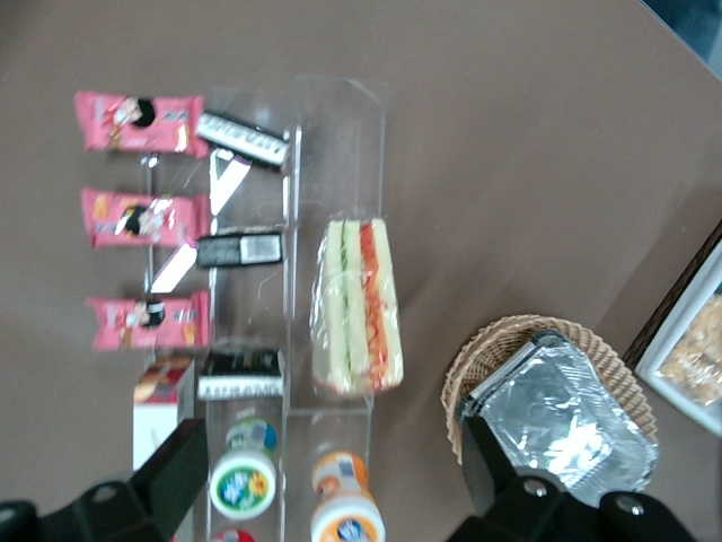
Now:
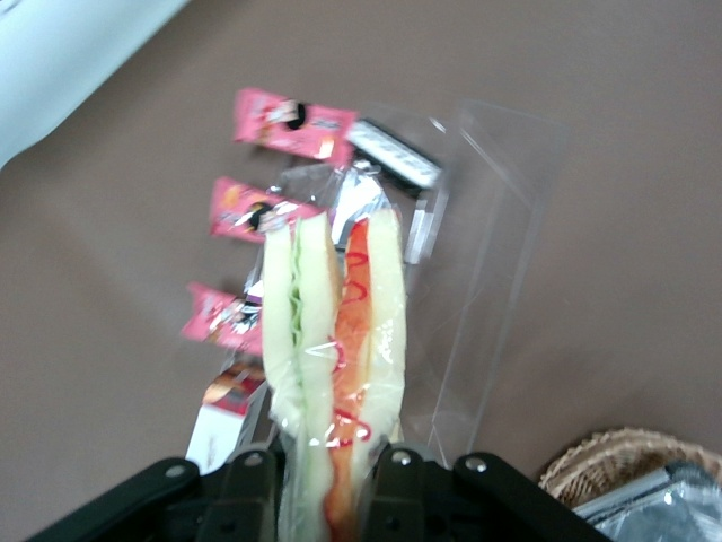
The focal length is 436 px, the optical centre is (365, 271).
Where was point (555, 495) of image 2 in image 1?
[457, 385]
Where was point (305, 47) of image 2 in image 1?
[131, 35]
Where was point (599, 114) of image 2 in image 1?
[427, 53]
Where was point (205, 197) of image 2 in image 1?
[74, 210]
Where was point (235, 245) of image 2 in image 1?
[120, 252]
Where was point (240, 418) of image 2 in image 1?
[174, 406]
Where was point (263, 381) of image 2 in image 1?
[187, 367]
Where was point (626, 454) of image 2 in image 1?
[506, 336]
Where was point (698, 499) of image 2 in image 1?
[558, 354]
